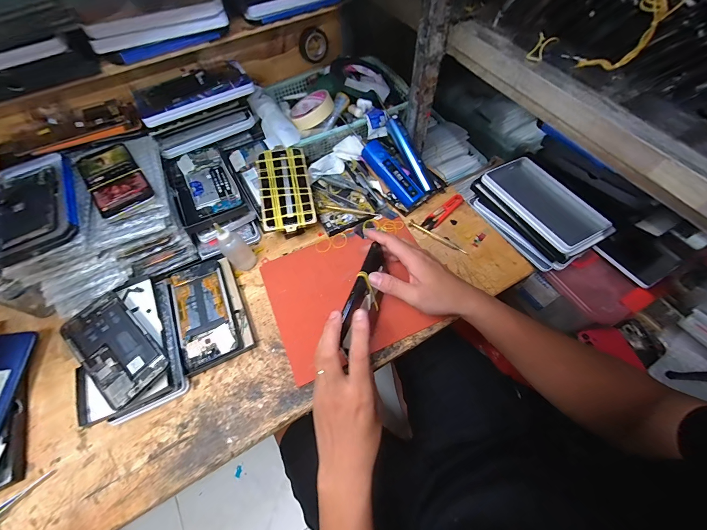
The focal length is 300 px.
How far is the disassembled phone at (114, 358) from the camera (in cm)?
39.5
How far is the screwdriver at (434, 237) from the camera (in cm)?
50.7
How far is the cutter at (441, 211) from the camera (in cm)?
53.4
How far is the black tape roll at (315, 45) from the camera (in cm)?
59.1
